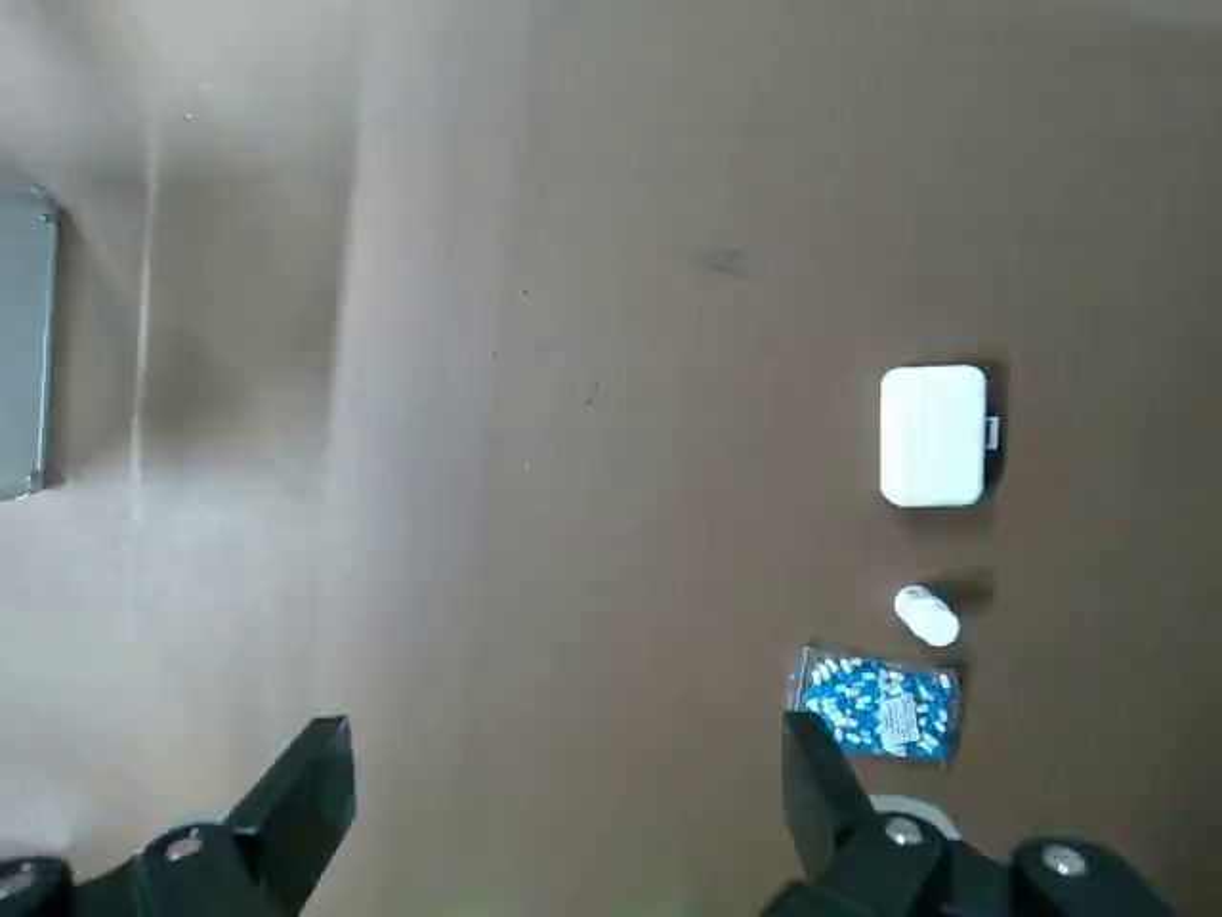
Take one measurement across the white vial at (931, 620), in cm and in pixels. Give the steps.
True span ~ 5.9 cm
Edge pixels: (901, 590), (952, 641)
Apparent span = sqrt((952 - 901)**2 + (641 - 590)**2) = 72 px
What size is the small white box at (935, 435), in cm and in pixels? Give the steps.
True span ~ 10.6 cm
Edge pixels: (935, 367), (935, 505)
Apparent span = 505 - 367 = 138 px
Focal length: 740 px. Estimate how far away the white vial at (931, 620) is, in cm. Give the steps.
Distance = focal length * true span / apparent span = 740 * 5.9 / 72 = 60.6 cm
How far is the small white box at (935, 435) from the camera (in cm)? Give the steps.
Distance = focal length * true span / apparent span = 740 * 10.6 / 138 = 56.8 cm
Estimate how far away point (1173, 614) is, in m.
0.611
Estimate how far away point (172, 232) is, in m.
0.594
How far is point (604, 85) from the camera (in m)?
0.568
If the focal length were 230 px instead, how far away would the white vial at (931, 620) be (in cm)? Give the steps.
Distance = focal length * true span / apparent span = 230 * 5.9 / 72 = 18.8 cm
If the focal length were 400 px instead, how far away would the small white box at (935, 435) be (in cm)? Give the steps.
Distance = focal length * true span / apparent span = 400 * 10.6 / 138 = 30.7 cm
